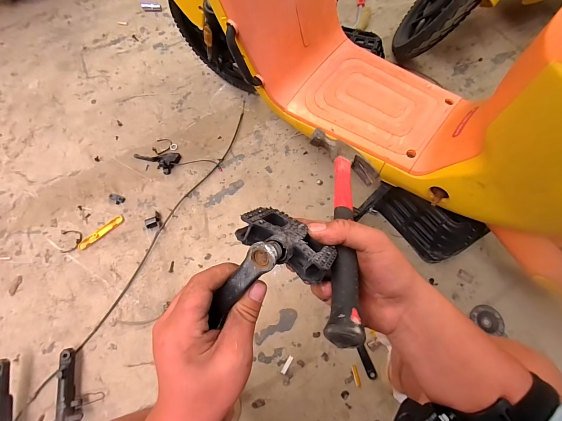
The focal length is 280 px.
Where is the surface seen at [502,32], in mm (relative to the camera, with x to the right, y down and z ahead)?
(934, -751, 1183)

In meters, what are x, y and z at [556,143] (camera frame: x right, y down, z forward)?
(0.355, -0.086, 0.361)

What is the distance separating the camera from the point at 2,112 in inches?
42.26

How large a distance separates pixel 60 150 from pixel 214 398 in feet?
3.77

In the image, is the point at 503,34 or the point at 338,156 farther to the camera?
the point at 503,34

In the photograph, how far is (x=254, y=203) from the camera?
914 mm

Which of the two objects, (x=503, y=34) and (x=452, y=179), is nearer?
(x=452, y=179)

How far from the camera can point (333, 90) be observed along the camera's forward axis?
0.70 metres

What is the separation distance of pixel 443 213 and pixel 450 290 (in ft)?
1.01

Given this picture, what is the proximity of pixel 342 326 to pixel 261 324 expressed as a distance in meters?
0.66

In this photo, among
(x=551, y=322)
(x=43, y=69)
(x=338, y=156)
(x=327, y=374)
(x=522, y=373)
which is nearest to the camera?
(x=522, y=373)

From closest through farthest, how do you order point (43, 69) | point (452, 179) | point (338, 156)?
point (338, 156) < point (452, 179) < point (43, 69)

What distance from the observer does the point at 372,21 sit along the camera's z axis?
117.7 cm

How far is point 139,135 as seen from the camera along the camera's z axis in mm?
1019

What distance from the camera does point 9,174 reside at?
38.62 inches

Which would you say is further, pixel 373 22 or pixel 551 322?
pixel 373 22

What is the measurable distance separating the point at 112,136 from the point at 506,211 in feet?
3.89

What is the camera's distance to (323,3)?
65.4 centimetres

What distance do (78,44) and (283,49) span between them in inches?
42.41

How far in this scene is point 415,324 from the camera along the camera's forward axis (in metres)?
0.24

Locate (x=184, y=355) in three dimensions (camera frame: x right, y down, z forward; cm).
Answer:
(-6.8, 10.3, 19.8)

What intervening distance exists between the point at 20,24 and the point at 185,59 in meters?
0.81

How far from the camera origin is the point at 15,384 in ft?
2.47
